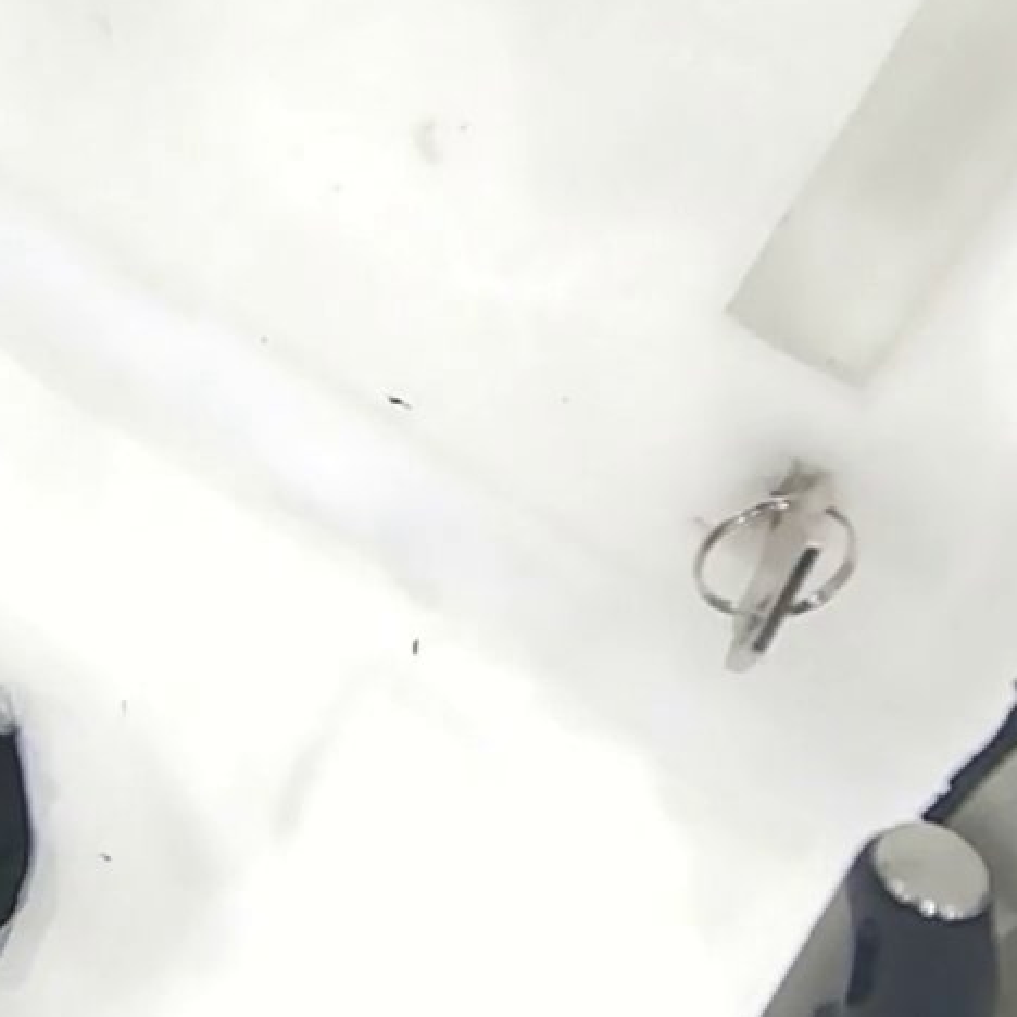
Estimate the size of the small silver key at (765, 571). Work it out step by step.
Physical size ≈ 2.3 cm
Edge pixels: (714, 608), (847, 514)
Size in the image = √((847 − 714)² + (608 − 514)²) = 163 px
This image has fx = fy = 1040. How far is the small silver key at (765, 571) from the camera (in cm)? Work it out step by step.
Distance = focal length × physical size / size in the image = 1040 × 2.3 / 163 = 14.7 cm
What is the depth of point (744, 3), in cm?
13.2
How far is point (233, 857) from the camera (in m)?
0.26
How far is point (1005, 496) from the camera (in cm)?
13.7
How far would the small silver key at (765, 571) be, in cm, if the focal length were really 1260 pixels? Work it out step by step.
Distance = focal length × physical size / size in the image = 1260 × 2.3 / 163 = 17.8 cm
